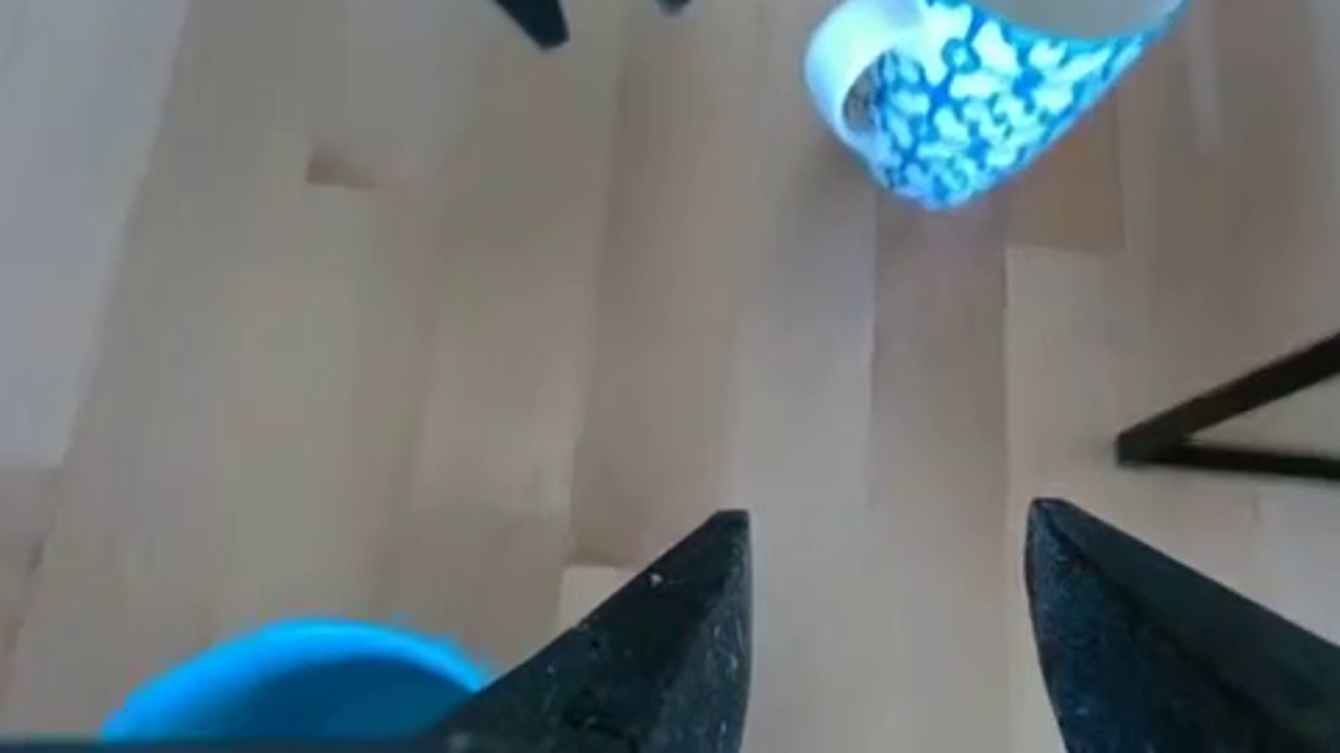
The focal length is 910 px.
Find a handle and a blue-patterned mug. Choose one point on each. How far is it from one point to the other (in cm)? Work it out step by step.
Handle: at (868, 29), depth ≈ 22.9 cm
Blue-patterned mug: at (974, 51), depth ≈ 22.3 cm
Offset in the image plane ≈ 2.7 cm
Depth offset = 22.9 − 22.3 = 0.6 cm
Distance = √(offset in the image plane² + depth offset²) = √(2.7² + 0.6²) = 2.8 cm
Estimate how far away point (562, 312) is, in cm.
28.7
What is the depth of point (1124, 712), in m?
0.081
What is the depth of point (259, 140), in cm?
28.5
